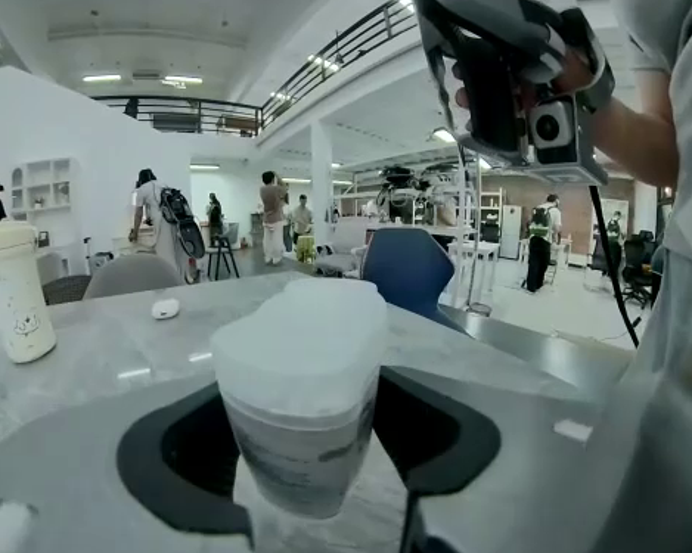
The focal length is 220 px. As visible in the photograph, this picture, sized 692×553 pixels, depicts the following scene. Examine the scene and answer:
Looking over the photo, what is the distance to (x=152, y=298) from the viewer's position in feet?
1.186

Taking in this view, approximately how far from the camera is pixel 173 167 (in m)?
2.454

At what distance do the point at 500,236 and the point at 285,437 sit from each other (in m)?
7.409

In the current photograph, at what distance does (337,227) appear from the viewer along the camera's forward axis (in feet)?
9.265

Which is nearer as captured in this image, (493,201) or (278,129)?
(278,129)

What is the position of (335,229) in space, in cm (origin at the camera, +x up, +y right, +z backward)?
(61.1, -12.6, -283.6)

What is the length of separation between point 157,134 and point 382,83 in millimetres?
3171

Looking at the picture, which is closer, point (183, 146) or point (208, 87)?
point (183, 146)

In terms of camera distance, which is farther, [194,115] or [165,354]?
[194,115]

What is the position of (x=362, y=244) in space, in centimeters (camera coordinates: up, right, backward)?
(38.4, 19.7, -264.2)

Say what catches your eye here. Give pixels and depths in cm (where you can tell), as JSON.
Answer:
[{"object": "cloudy white lid", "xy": [307, 339]}, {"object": "tall white bottle", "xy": [12, 291]}, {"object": "cotton swab container", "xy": [300, 423], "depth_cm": 13.1}]

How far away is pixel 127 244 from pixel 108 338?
115.40 inches

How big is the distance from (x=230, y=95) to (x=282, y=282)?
8.828m

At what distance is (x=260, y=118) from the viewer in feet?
14.725

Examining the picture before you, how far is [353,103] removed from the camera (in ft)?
8.280

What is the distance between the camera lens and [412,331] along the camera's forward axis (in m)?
0.319

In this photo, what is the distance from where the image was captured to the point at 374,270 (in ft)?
3.434

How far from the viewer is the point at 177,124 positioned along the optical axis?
3317 mm
